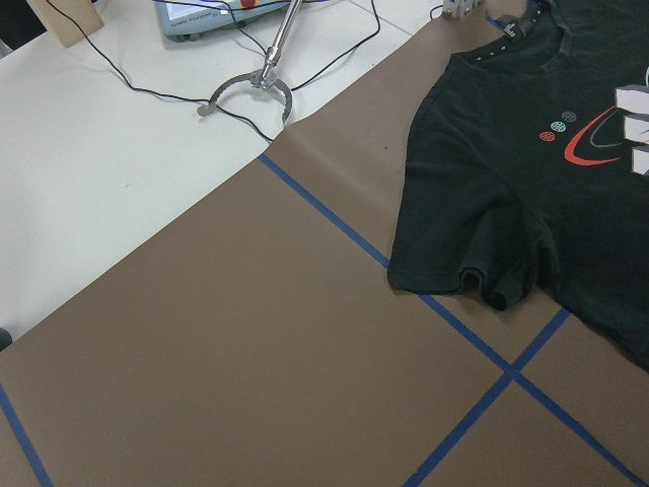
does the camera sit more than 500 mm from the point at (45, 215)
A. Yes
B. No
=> A.
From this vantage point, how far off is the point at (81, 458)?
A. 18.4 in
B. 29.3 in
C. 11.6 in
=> A.
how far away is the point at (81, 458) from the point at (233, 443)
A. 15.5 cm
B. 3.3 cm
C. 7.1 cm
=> A.
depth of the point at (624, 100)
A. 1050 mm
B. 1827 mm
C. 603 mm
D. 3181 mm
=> C.
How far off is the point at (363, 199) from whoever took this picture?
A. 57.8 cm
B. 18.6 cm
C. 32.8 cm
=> A.
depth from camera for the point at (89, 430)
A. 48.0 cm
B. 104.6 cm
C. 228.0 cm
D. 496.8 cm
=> A.
